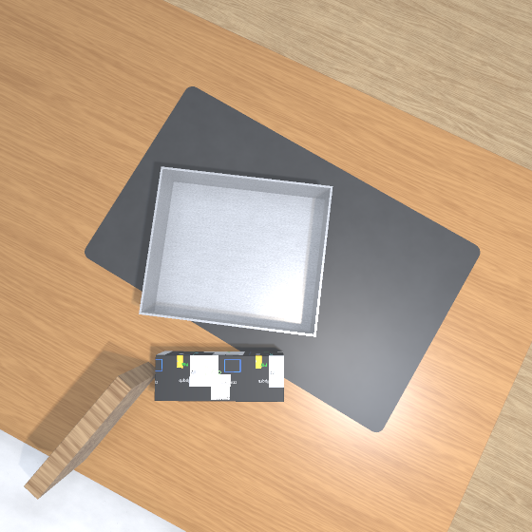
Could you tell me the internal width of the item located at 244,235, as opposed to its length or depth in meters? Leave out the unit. 0.268
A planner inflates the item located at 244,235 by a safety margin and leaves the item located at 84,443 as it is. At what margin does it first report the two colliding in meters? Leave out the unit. 0.096
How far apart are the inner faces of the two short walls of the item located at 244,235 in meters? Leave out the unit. 0.313
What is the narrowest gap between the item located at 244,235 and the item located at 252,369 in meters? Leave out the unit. 0.043
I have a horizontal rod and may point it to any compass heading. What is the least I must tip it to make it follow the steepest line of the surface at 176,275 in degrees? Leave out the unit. 0
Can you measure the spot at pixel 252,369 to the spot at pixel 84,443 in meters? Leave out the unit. 0.295
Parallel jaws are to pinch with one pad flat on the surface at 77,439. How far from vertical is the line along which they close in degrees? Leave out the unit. 0
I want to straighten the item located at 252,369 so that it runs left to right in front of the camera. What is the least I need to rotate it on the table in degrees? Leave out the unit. 0
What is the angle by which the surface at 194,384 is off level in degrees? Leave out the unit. 0
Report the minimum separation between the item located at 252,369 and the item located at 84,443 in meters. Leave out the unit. 0.009
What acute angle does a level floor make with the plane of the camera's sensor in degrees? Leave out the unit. 5
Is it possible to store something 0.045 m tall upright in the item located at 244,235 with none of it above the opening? yep
